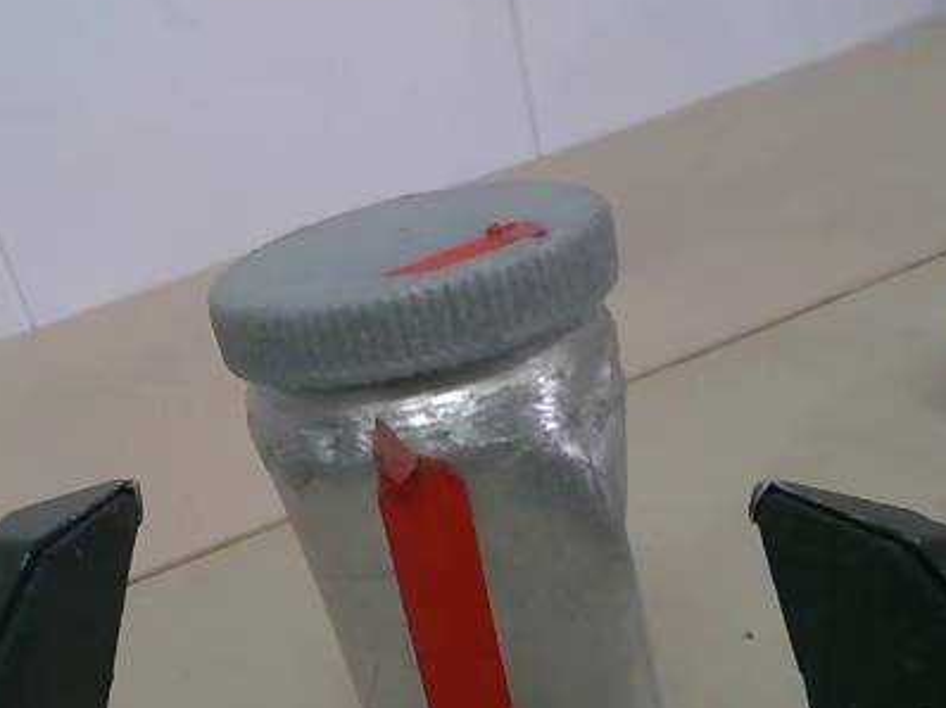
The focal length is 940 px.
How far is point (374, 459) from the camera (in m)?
0.101
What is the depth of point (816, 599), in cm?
9.0
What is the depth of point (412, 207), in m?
0.121
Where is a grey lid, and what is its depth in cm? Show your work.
Position in the image: (417, 286)
Edge pixels: (215, 328), (616, 248)
Apparent size = sqrt((616 - 215)^2 + (328 - 248)^2) = 409 px
Actual size ≈ 4.4 cm
Depth = focal length * actual size / apparent size = 940 * 4.4 / 409 = 10.1 cm
